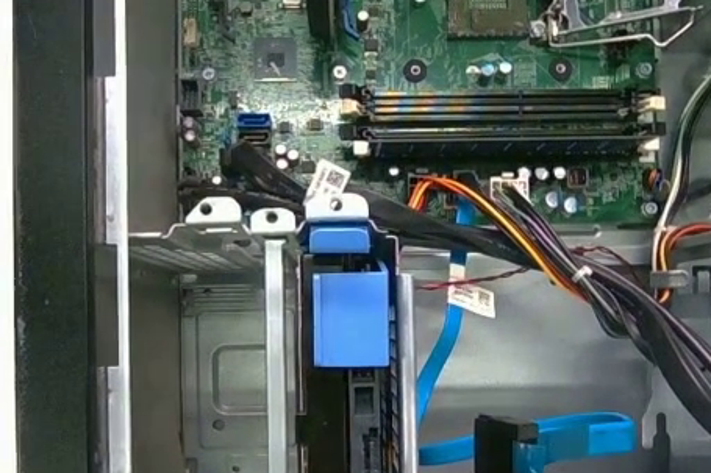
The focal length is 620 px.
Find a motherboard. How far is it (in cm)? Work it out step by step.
Position in the image: (377, 47)
Endpoints: (180, 71), (655, 71)
Size in pixels = 655 - 180 = 475 px
Real size ~ 24.5 cm
Distance from the camera = focal length * real size / size in pixels = 620 * 24.5 / 475 = 32.0 cm
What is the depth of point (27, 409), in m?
0.155
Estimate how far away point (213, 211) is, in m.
0.173
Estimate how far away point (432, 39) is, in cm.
32.0
